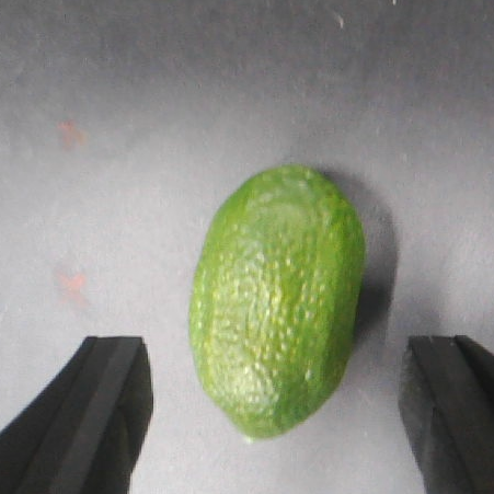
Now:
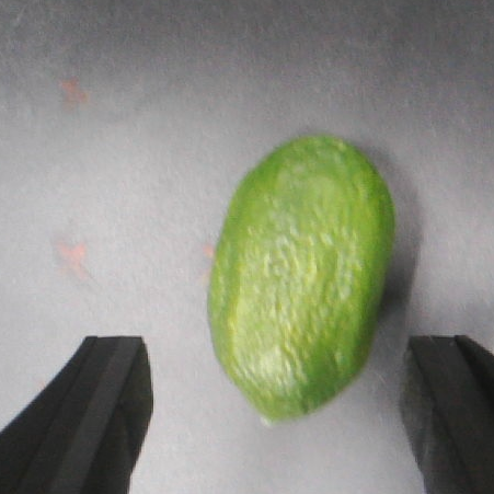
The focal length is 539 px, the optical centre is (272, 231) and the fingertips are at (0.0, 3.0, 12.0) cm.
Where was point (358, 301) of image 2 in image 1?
[324, 320]
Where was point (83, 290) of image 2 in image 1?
[83, 318]
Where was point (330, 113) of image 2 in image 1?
[306, 142]
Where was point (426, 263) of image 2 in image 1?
[403, 280]
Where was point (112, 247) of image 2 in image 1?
[108, 275]
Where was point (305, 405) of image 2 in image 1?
[278, 422]
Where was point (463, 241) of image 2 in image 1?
[440, 259]
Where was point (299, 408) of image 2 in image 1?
[273, 424]
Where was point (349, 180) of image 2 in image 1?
[313, 206]
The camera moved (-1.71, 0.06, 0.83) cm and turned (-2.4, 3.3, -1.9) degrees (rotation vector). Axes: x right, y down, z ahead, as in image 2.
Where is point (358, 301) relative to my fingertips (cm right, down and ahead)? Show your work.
Match in image 1: (324, 320)
Lens distortion: small
Corrected for the turn = (324, 320) rotated by (2.4, -3.3, 1.9) degrees = (290, 298)
Parallax in x = 290 − 358 = -68 px
Pixels from centre = 290 − 272 = 18 px
Depth = (focal length × move right − pixels from centre × move ahead) ÷ parallax = (539 × (-1.71) − 18 × 0.83) ÷ (-68) = (-921.69 − 14.94) ÷ (-68) = -936.63 ÷ (-68) = 13.8 cm
Right of the camera = (x − centre x) × depth ÷ focal length = (358 − 272) × 13.8 ÷ 539 = 2.2 cm
Down from the camera = (y − centre y) × depth ÷ focal length = (301 − 231) × 13.8 ÷ 539 = 1.8 cm
From the fingertips = (right, down, depth) − fingertips = (2.2, 1.8, 13.8) − (0.0, 3.0, 12.0) = (2.2, -1.2, 1.8) cm
Between the fingers? no
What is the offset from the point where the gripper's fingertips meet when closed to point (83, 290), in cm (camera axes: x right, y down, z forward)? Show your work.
Match in image 1: (83, 318)
Lens distortion: small
Corrected for the turn = (83, 318) rotated by (2.4, -3.3, 1.9) degrees = (46, 290)
Parallax in x = 46 − 83 = -37 px
Pixels from centre = 46 − 272 = -226 px
Depth = (focal length × move right − pixels from centre × move ahead) ÷ parallax = (539 × (-1.71) − (-226) × 0.83) ÷ (-37) = (-921.69 − (-187.58)) ÷ (-37) = -734.11 ÷ (-37) = 19.8 cm
Right of the camera = (x − centre x) × depth ÷ focal length = (83 − 272) × 19.8 ÷ 539 = -6.9 cm
Down from the camera = (y − centre y) × depth ÷ focal length = (290 − 231) × 19.8 ÷ 539 = 2.2 cm
From the fingertips = (right, down, depth) − fingertips = (-6.9, 2.2, 19.8) − (0.0, 3.0, 12.0) = (-6.9, -0.8, 7.8) cm
Between the fingers? no
